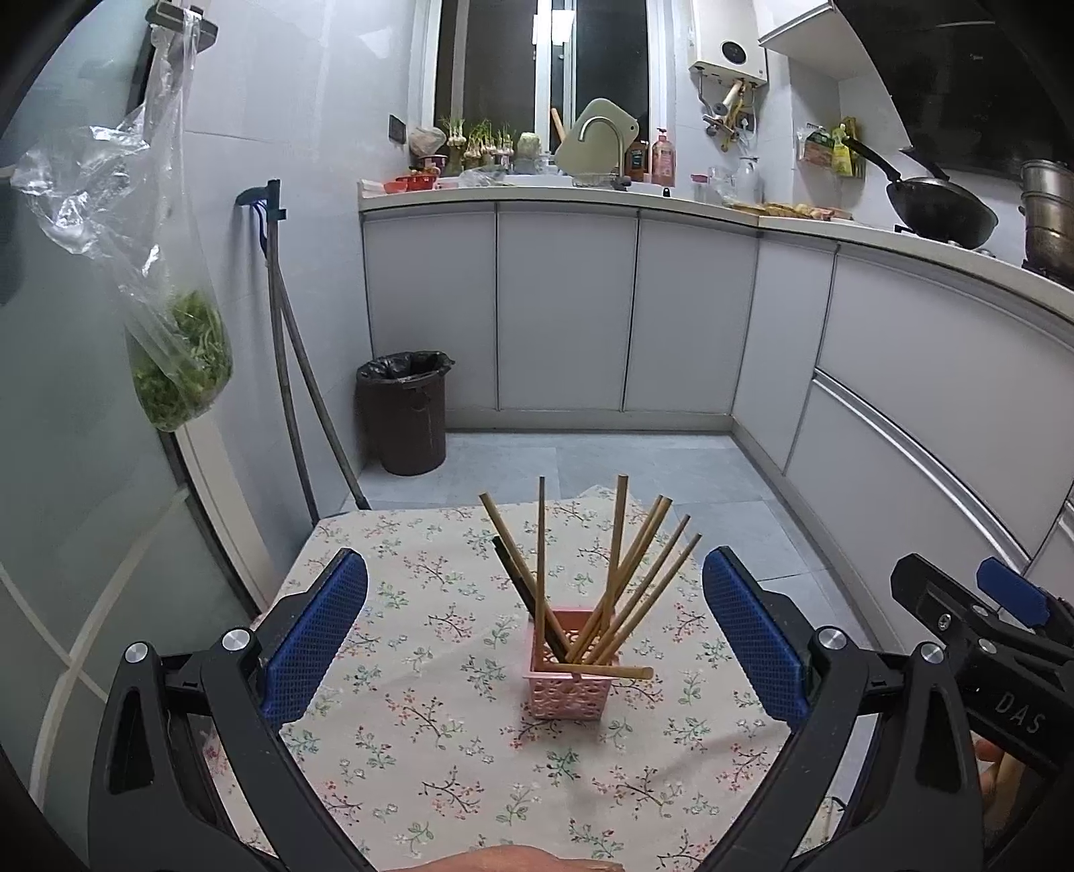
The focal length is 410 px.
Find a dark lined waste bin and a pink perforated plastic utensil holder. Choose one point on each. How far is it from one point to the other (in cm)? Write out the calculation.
Dark lined waste bin: pixel (401, 389), depth: about 100.9 cm
Pink perforated plastic utensil holder: pixel (557, 694), depth: about 30.8 cm
Offset in the image plane: about 50.1 cm
Depth offset = 100.9 - 30.8 = 70.1 cm
Straight-line distance = sqrt(offset in the image plane^2 + depth offset^2) = sqrt(50.1^2 + 70.1^2) = 86.2 cm
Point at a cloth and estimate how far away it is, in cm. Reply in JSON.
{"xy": [419, 743], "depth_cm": 29.9}
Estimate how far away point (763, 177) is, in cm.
128.8
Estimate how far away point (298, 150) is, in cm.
60.5
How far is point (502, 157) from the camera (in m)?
1.409
